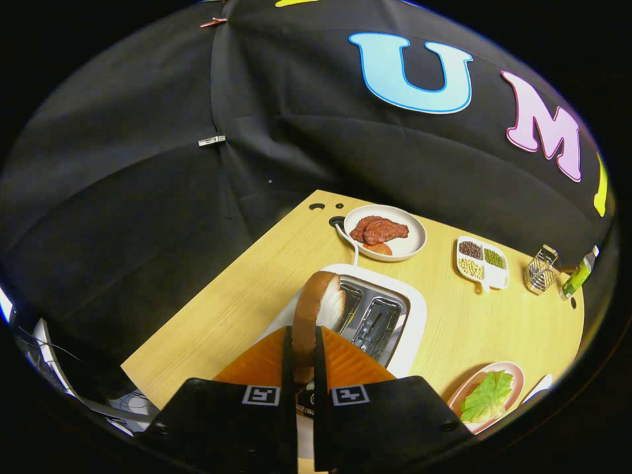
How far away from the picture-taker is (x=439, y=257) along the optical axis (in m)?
0.45

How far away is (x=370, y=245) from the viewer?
0.48 m

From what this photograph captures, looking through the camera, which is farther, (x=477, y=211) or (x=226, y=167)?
(x=226, y=167)

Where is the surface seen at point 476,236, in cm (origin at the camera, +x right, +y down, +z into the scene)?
(47.3, -1.0, 50.8)

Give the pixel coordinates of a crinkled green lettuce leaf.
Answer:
(486, 397)

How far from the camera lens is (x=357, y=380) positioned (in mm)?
76

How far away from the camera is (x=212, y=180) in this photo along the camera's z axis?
2.254ft

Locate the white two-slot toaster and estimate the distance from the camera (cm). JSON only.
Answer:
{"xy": [380, 316], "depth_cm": 17.1}

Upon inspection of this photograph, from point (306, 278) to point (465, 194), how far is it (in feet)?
1.69

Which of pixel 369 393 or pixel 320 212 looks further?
pixel 320 212

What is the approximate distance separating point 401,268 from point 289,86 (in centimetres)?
67.5

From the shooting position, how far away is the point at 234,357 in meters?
0.27

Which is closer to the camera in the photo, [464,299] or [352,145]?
[464,299]

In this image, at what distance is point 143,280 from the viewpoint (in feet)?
1.75

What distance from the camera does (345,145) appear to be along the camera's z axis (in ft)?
1.96

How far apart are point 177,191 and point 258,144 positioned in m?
0.33

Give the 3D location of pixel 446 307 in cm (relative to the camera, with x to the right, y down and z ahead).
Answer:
(24.7, 14.8, 33.0)

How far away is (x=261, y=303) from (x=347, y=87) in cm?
65.3

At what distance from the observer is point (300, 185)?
774 mm
